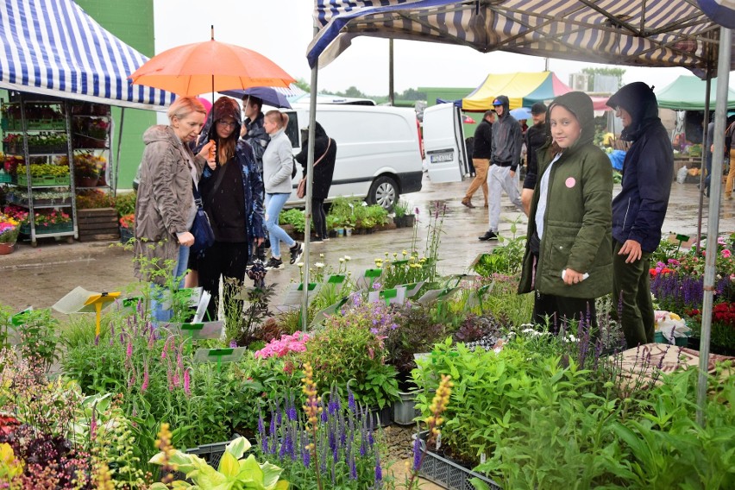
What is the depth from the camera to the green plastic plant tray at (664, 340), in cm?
576.6
